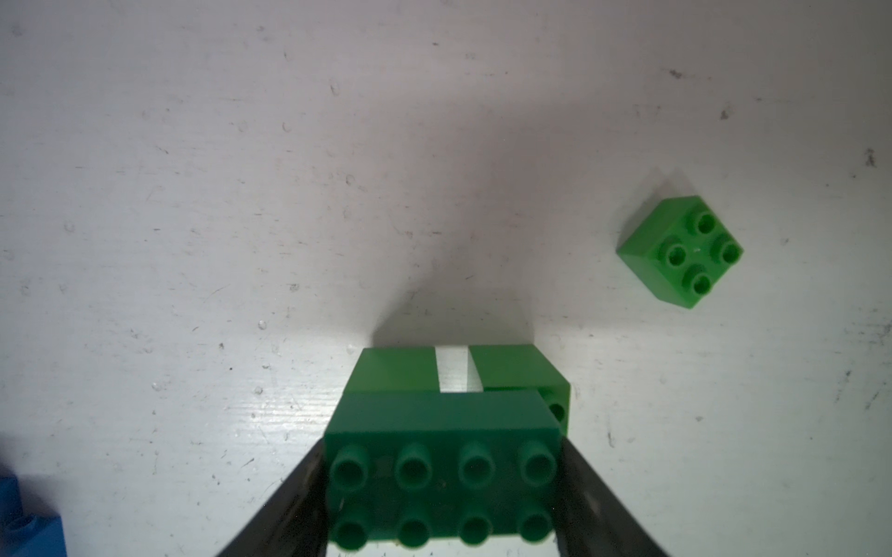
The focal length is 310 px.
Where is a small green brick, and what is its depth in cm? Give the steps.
Location: (509, 366)
Opposite edges: (469, 346), (569, 401)
Span in pixels = √((569 - 469)² + (401 - 346)²) = 114 px
Physical span ≈ 4.6 cm
Distance from the camera = focal length · physical span / span in pixels = 310 · 4.6 / 114 = 12.5 cm
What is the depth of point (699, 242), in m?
0.129
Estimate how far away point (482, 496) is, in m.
0.082
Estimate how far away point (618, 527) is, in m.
0.063
